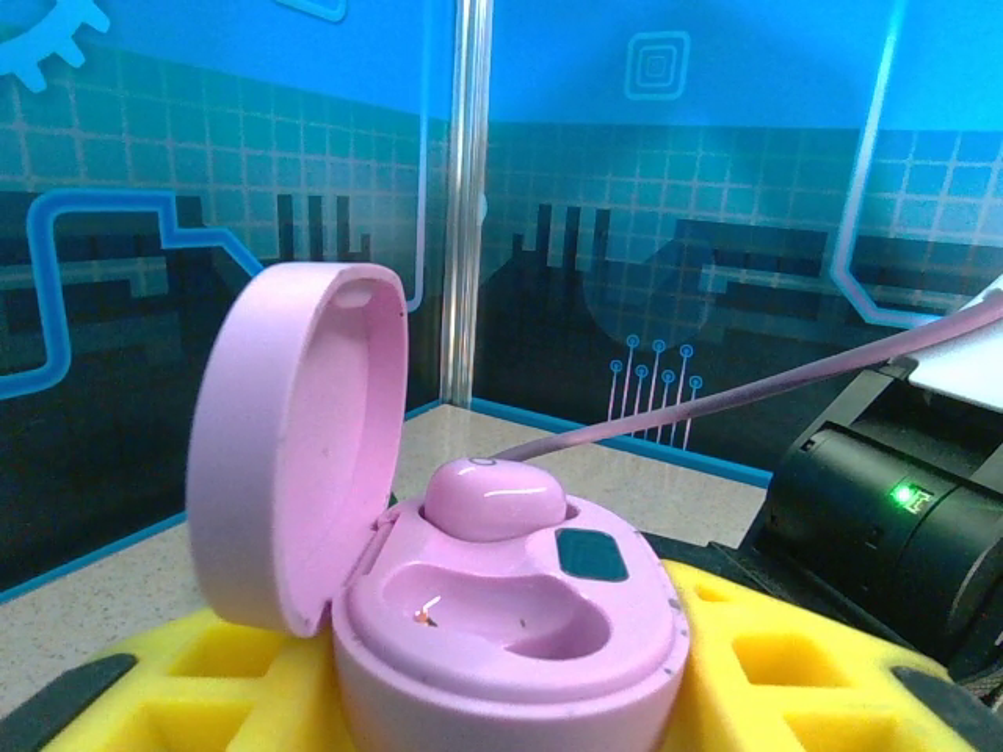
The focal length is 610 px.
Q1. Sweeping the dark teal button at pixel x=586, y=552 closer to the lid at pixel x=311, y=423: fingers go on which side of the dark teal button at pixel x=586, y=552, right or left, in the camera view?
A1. right

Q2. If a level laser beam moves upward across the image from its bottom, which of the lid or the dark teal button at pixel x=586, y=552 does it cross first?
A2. the dark teal button

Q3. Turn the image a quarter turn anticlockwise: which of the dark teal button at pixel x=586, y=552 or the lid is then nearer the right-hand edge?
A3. the dark teal button

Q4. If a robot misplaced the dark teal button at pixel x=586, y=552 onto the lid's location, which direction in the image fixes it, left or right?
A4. right

